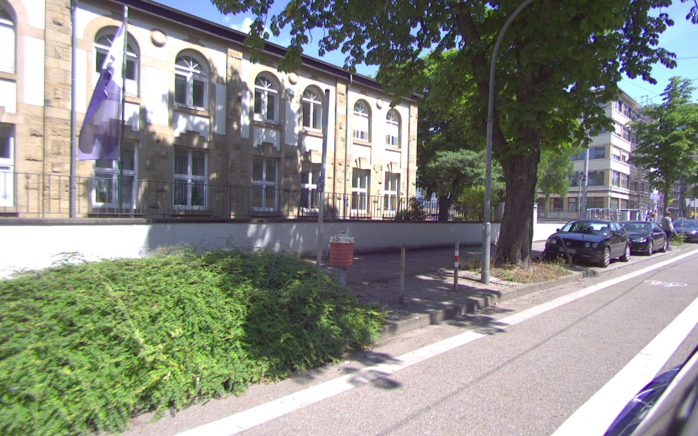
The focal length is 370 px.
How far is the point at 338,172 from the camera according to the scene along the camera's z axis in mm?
18164

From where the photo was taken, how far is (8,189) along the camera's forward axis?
1069 centimetres

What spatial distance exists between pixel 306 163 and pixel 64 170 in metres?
9.41

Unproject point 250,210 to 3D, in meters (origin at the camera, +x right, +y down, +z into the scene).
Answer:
(-4.06, -0.30, 15.29)

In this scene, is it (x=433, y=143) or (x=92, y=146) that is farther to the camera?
(x=433, y=143)

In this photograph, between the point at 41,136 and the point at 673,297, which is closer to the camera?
the point at 673,297

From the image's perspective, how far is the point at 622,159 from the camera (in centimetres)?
6034

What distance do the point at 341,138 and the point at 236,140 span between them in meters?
5.50

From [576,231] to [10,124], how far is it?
57.7ft

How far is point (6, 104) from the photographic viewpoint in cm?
1040

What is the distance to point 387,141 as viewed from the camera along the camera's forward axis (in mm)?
21223

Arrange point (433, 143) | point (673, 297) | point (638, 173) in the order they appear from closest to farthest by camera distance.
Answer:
1. point (673, 297)
2. point (433, 143)
3. point (638, 173)

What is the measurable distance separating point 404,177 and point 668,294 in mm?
14996

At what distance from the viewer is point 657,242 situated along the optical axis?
15.7m

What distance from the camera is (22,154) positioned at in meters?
10.6

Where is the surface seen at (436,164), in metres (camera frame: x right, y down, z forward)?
(6.07, -3.60, 25.65)

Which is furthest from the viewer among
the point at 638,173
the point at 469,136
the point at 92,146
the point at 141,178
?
the point at 638,173

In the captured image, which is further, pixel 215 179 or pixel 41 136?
pixel 215 179

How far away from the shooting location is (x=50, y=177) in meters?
11.0

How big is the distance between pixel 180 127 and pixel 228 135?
175cm

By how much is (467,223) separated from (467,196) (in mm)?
2258

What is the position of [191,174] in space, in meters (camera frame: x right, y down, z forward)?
(-6.15, -1.65, 14.44)

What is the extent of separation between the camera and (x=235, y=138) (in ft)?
48.2
